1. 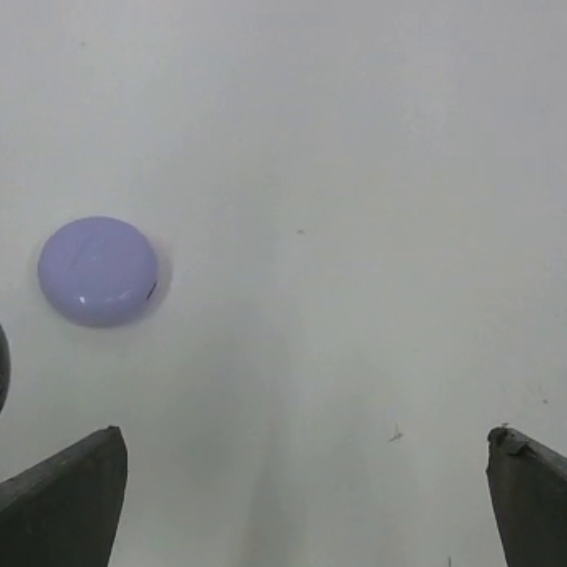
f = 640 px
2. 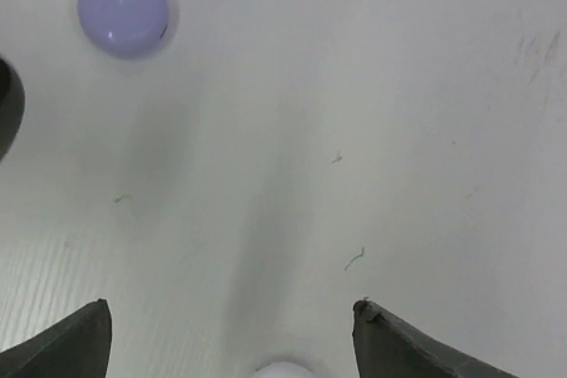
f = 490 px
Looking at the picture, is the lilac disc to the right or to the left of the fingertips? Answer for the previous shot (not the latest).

left

